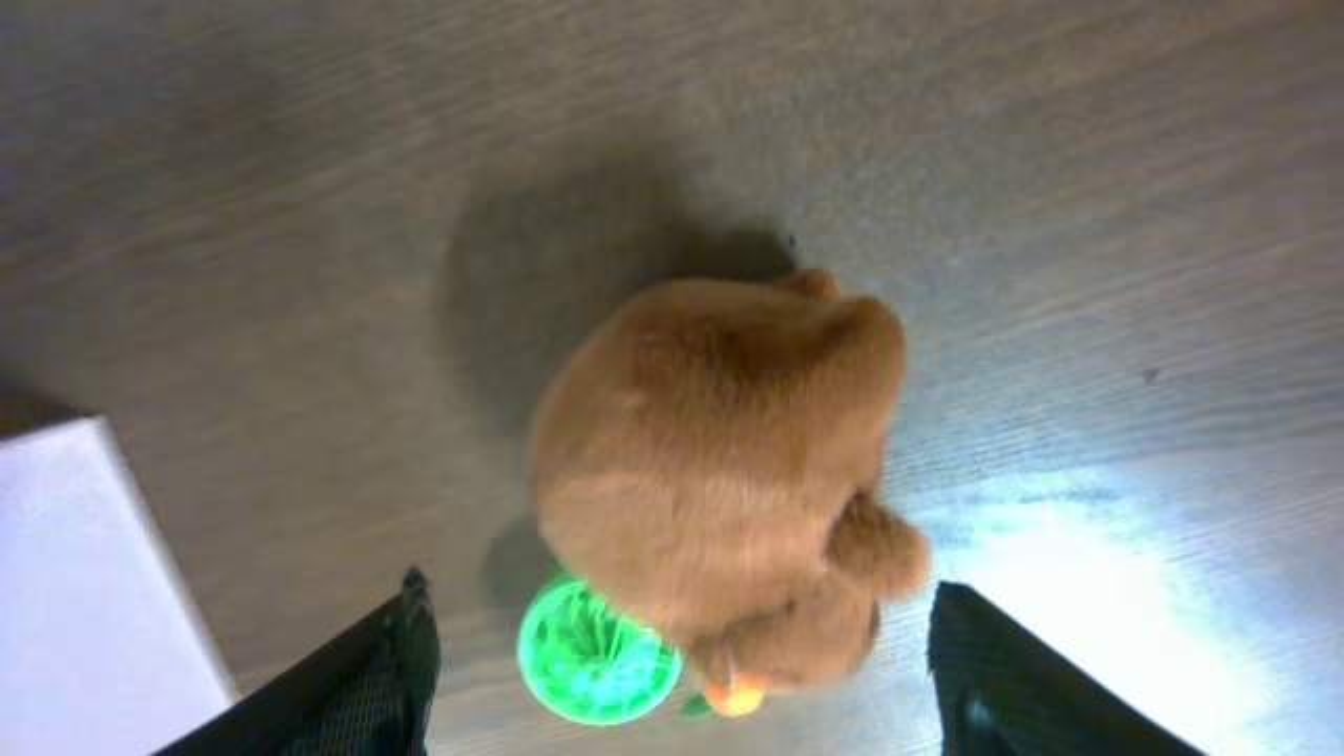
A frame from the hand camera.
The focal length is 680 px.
Ignore everything else; how wide is the brown plush toy located at 717,410? No need to be exact.
Answer:
8 cm.
